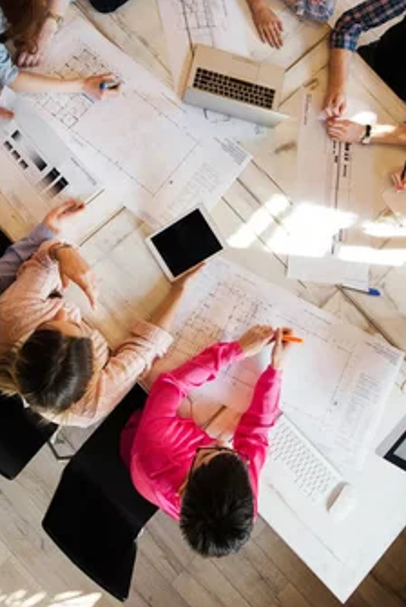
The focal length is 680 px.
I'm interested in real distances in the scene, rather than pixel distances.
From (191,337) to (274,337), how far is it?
23 cm

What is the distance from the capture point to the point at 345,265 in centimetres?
202

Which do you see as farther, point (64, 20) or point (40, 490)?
point (40, 490)

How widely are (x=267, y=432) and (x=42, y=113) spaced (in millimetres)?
1096

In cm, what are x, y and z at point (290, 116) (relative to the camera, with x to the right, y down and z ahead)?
(27, -58, 208)

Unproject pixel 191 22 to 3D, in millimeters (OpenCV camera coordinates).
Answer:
(-38, -882, 2085)

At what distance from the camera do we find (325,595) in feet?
9.23

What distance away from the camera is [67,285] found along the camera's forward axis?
6.20 feet

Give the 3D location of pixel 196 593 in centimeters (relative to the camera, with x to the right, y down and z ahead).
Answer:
(-2, 111, 275)

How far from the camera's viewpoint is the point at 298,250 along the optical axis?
2009 millimetres

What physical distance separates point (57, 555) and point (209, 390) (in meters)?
1.20

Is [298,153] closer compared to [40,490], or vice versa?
[298,153]

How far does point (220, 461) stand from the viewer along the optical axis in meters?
1.67

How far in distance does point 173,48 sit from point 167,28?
0.24ft

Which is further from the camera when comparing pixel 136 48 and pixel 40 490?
pixel 40 490

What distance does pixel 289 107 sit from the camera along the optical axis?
209 centimetres

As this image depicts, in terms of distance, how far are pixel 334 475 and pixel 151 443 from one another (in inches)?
20.0

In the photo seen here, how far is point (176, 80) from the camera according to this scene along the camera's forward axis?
203cm

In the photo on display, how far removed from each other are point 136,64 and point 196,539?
1.33 metres

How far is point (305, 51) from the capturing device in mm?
2134

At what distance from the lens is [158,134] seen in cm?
199
